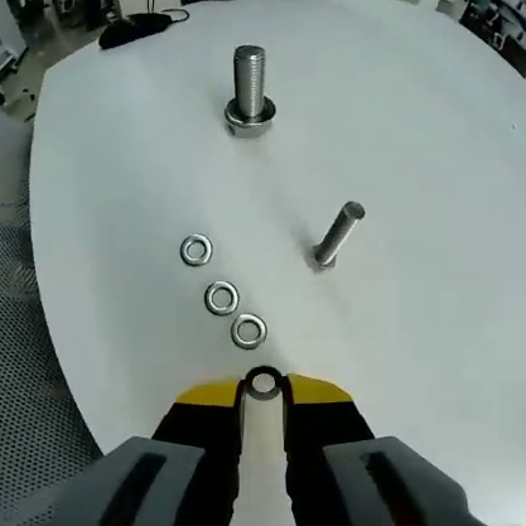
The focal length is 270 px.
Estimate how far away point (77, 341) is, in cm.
14.0
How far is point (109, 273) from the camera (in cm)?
15.3
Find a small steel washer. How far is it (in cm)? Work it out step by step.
Position in the image: (220, 285)
Edges: (204, 298), (239, 298)
Span in the image = 239 - 204 = 35 px
True span ≈ 1.9 cm
Distance = focal length × true span / span in the image = 270 × 1.9 / 35 = 14.7 cm
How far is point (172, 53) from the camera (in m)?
0.232
